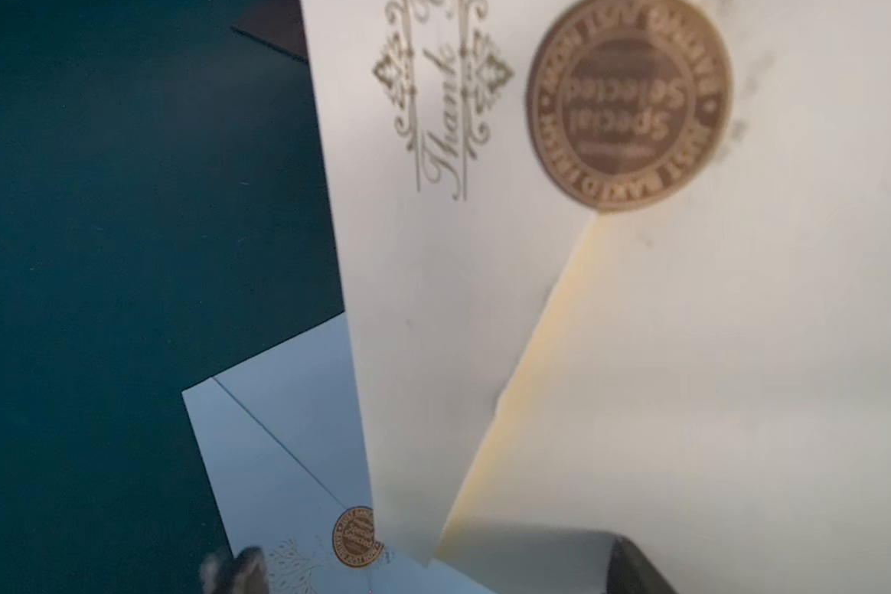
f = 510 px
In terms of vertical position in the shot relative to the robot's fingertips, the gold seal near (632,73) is further up.
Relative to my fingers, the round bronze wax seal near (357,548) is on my left.
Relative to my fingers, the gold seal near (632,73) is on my right.
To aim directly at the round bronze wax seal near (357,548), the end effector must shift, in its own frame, down.
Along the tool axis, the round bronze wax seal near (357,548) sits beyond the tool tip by 9.9 cm.
